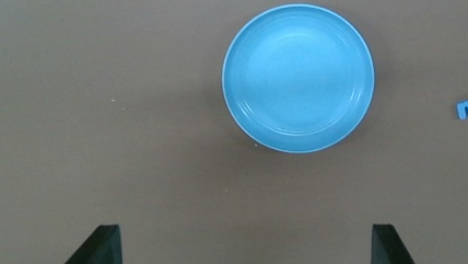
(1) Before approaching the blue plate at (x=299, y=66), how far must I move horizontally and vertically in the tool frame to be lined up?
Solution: 1.7 inches to the right; 1.4 inches up
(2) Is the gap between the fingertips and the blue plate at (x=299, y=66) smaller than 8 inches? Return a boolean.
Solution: False
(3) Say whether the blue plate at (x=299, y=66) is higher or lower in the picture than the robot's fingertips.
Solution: Higher
